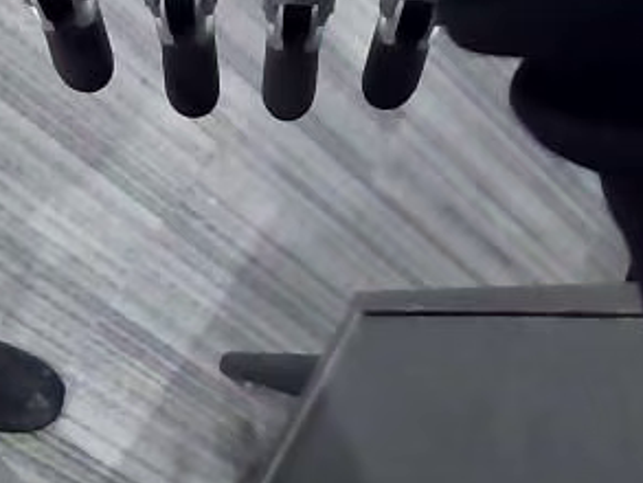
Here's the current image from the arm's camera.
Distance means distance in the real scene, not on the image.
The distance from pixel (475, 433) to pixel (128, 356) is 39.6 cm.
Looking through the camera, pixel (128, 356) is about 61.3 cm away.
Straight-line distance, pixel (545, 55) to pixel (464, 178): 71.9 cm.
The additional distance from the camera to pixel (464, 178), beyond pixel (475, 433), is 46.8 cm.
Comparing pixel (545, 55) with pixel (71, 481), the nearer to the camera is pixel (545, 55).
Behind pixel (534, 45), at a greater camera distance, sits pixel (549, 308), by 24.1 cm.
